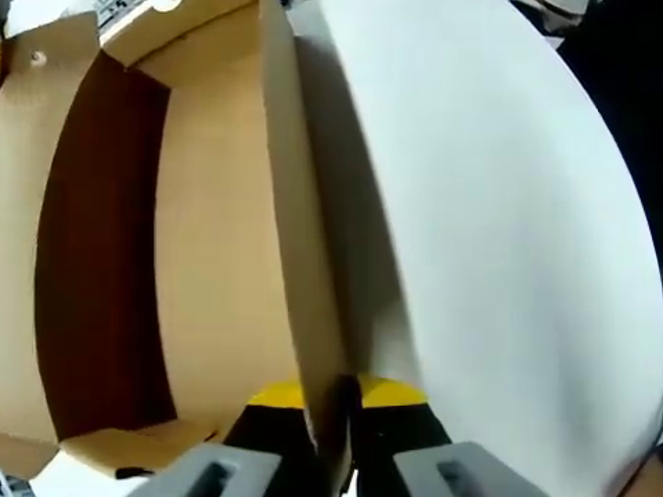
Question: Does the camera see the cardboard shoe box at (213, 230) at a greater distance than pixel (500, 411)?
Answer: Yes.

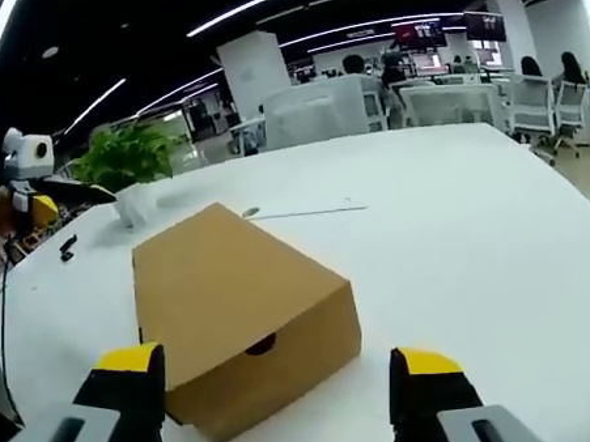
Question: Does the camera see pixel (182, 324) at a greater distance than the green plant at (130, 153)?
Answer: No.

